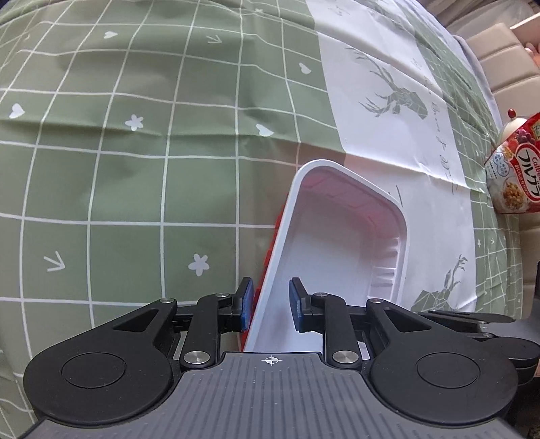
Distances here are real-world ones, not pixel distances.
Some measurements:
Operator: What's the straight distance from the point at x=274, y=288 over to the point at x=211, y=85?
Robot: roughly 16.7cm
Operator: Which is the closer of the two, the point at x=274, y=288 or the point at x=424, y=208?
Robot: the point at x=274, y=288
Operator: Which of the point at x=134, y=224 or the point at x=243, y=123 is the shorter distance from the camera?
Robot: the point at x=134, y=224
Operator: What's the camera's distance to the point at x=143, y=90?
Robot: roughly 15.6cm
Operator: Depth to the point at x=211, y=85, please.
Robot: roughly 18.1cm
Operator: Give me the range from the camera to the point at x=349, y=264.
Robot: roughly 20.7cm
